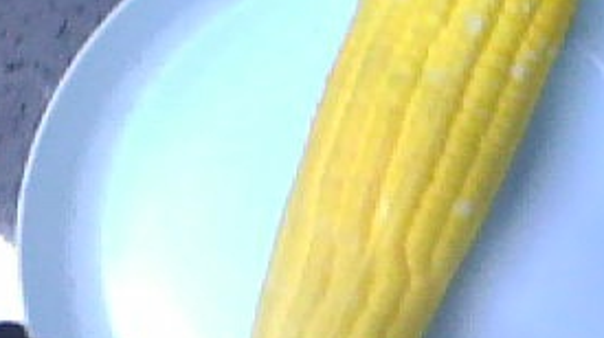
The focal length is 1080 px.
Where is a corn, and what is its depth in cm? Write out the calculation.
Location: (468, 1)
Opposite edges: (313, 128), (492, 196)
Apparent size = sqrt((492 - 313)**2 + (196 - 128)**2) = 191 px
Actual size ~ 4.6 cm
Depth = focal length * actual size / apparent size = 1080 * 4.6 / 191 = 26.0 cm
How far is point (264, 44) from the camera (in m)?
0.311
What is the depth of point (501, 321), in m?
0.287
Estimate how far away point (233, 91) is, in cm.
30.9
